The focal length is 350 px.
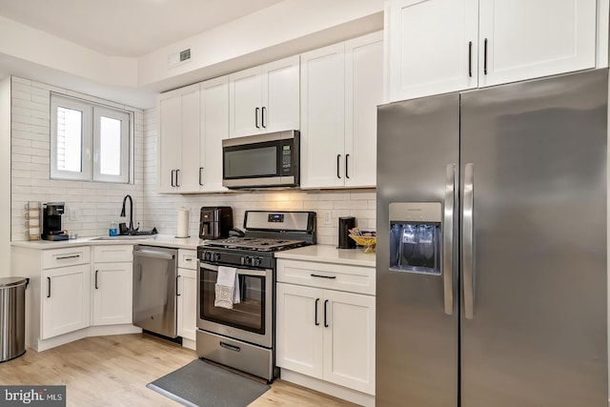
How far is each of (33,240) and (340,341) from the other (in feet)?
9.85

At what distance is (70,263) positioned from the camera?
122 inches

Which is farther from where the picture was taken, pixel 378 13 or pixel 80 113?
pixel 80 113

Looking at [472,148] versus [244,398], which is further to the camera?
[244,398]

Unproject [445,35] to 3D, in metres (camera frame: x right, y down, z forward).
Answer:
(0.75, -0.90, 1.87)

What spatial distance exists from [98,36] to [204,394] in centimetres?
312

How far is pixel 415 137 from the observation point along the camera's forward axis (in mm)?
1871

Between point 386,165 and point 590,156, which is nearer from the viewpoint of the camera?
point 590,156

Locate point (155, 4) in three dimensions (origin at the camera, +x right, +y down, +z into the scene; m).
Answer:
(-1.13, -1.51, 2.64)

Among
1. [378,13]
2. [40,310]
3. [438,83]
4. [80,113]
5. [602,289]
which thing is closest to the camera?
[602,289]

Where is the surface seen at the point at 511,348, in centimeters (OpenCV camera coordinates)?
(96, 67, 162)

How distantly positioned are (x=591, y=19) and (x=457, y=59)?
55 cm

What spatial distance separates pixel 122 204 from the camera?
13.6 ft

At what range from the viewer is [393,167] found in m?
1.93

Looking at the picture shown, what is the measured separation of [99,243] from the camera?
10.7ft

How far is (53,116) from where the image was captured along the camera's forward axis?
11.6 ft

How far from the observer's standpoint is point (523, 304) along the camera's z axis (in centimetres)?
159

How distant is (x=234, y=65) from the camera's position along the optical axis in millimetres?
3041

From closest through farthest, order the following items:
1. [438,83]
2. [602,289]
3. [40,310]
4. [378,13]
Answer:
[602,289] → [438,83] → [378,13] → [40,310]

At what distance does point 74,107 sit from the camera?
3707mm

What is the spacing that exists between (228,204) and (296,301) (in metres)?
1.58

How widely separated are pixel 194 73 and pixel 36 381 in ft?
8.90

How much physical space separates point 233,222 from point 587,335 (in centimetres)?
284
